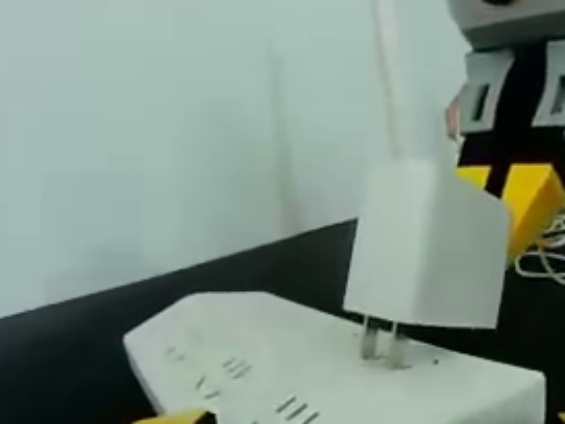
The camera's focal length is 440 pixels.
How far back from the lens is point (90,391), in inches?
9.3 inches
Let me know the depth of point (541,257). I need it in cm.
31.6 centimeters
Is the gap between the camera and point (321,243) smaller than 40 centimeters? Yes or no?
No
